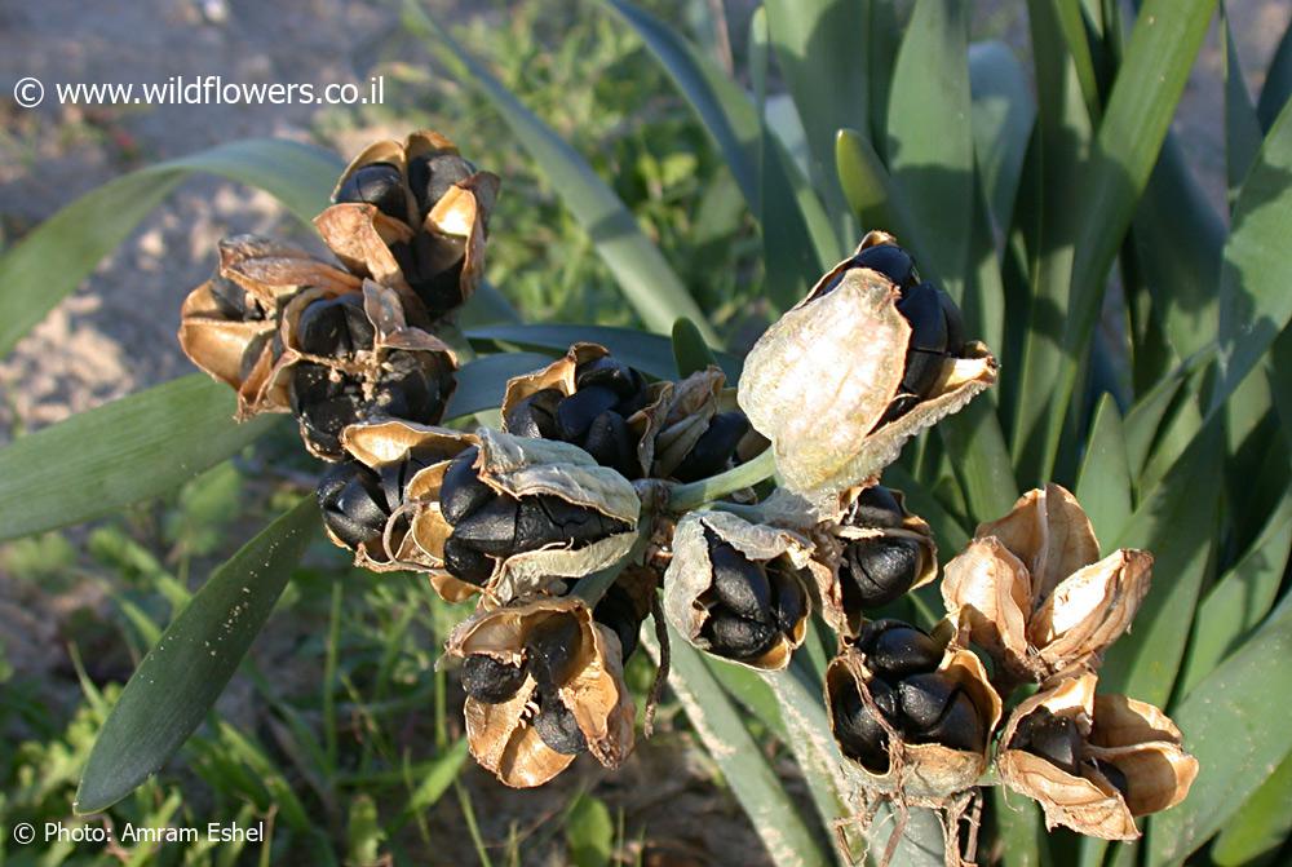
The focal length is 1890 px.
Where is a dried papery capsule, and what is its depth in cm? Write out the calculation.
Pixel: (857, 375)
Edges: (771, 442), (947, 300)
Size in the image = √((947 − 771)² + (442 − 300)²) = 226 px
Physical size ≈ 3.0 cm
Depth = focal length × physical size / size in the image = 1890 × 3.0 / 226 = 25.1 cm
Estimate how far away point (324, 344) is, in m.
0.309
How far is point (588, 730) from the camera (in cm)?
26.8
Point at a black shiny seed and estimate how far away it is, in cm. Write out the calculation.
Pixel: (898, 649)
Edges: (857, 640), (941, 660)
Size in the image = √((941 − 857)² + (660 − 640)²) = 86 px
Physical size ≈ 1.2 cm
Depth = focal length × physical size / size in the image = 1890 × 1.2 / 86 = 26.4 cm
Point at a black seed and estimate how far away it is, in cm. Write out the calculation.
Pixel: (862, 725)
Edges: (852, 680), (872, 770)
Size in the image = √((872 − 852)² + (770 − 680)²) = 92 px
Physical size ≈ 1.3 cm
Depth = focal length × physical size / size in the image = 1890 × 1.3 / 92 = 26.7 cm
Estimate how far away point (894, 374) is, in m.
0.249
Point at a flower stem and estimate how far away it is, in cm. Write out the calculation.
Pixel: (722, 483)
Edges: (668, 505), (775, 461)
Size in the image = √((775 − 668)² + (505 − 461)²) = 116 px
Physical size ≈ 1.7 cm
Depth = focal length × physical size / size in the image = 1890 × 1.7 / 116 = 27.7 cm
